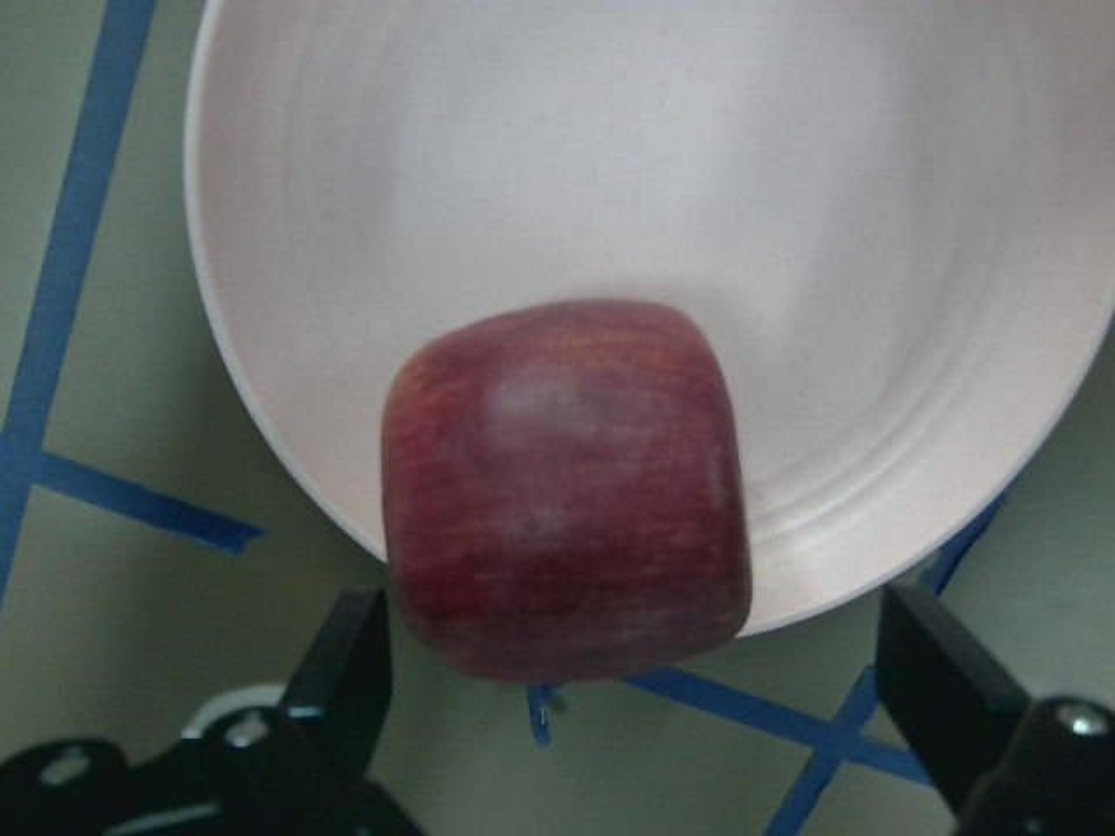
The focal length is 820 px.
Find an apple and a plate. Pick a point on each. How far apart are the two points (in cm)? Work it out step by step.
Apple: pixel (563, 495), depth ~ 13.7 cm
Plate: pixel (861, 187), depth ~ 18.9 cm
Offset across the image ~ 9.6 cm
Depth offset = 18.9 - 13.7 = 5.2 cm
Total distance = sqrt(offset across the image**2 + depth offset**2) = sqrt(9.6**2 + 5.2**2) = 10.9 cm
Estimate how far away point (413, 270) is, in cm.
18.8
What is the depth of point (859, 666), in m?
0.231
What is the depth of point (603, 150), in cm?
18.4
